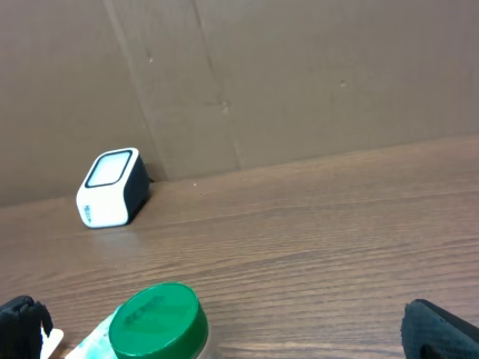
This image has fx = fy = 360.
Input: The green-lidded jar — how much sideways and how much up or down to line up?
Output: I'd say 4 centimetres left and 11 centimetres down.
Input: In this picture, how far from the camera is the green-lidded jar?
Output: 23 centimetres from the camera.
